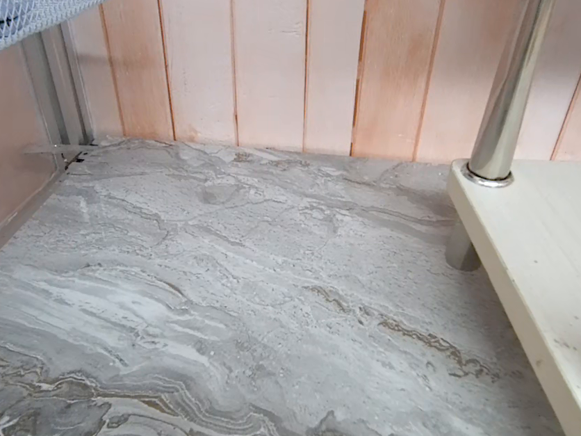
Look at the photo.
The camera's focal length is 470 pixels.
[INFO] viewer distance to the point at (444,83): 45 centimetres.
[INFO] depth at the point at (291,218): 36 centimetres.
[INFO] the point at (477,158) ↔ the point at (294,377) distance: 16 centimetres.
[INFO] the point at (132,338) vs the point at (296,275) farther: The point at (296,275).
